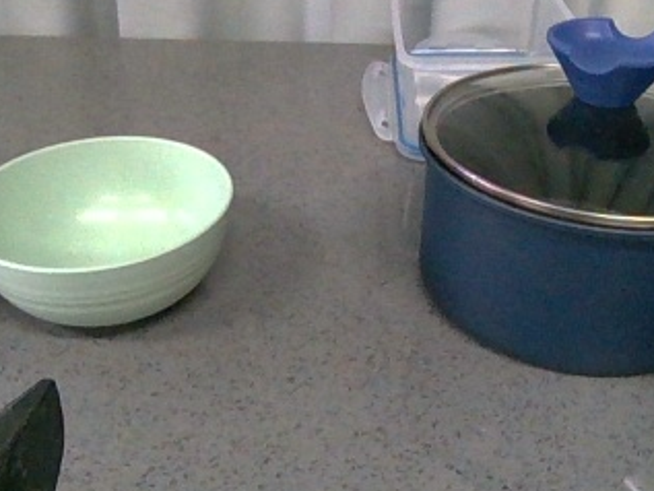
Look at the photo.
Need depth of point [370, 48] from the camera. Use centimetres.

75.5 centimetres

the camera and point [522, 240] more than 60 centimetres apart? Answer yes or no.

no

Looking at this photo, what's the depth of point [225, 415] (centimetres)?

35.9 centimetres

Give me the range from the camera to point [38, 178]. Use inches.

17.6 inches

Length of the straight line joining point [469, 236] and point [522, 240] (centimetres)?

3.1 centimetres

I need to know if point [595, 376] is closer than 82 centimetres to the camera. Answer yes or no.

yes

